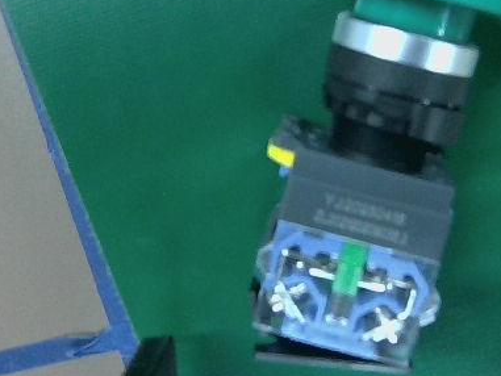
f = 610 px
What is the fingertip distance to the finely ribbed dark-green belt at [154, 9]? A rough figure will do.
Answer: 4 inches.
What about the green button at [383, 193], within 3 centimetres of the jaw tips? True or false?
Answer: False.
